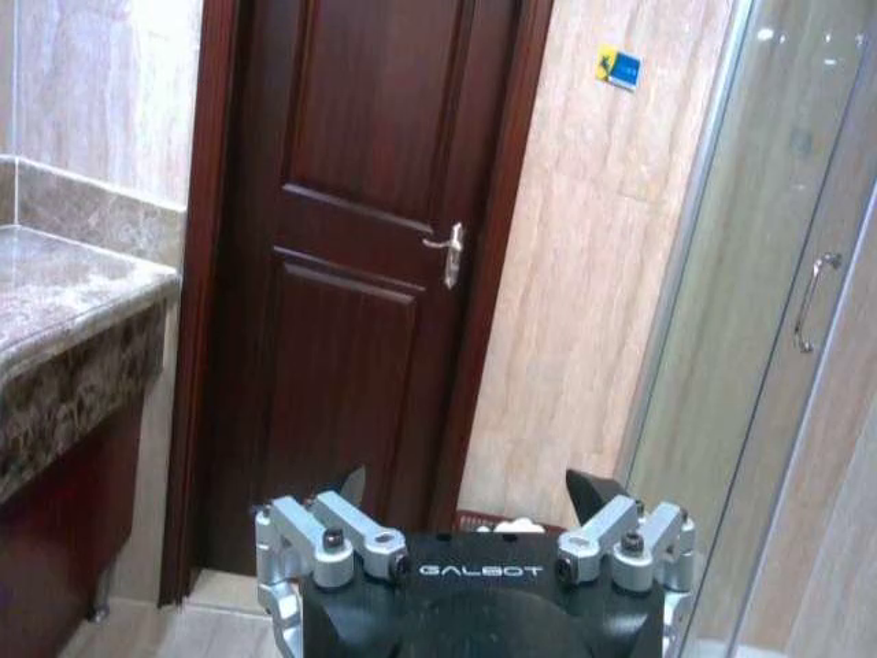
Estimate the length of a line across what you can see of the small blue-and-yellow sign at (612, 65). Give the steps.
Real size ≈ 11.9 cm
Edge pixels: (598, 60), (637, 74)
Size in pixels = √((637 - 598)² + (74 - 60)²) = 41 px
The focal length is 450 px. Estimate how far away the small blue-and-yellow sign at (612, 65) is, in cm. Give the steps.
Depth = focal length · real size / size in pixels = 450 · 11.9 / 41 = 130.6 cm
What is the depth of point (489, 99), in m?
1.321
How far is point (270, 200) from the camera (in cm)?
128.9
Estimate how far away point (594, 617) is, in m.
0.123
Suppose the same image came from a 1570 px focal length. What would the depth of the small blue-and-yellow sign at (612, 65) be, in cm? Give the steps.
Depth = focal length · real size / size in pixels = 1570 · 11.9 / 41 = 455.7 cm
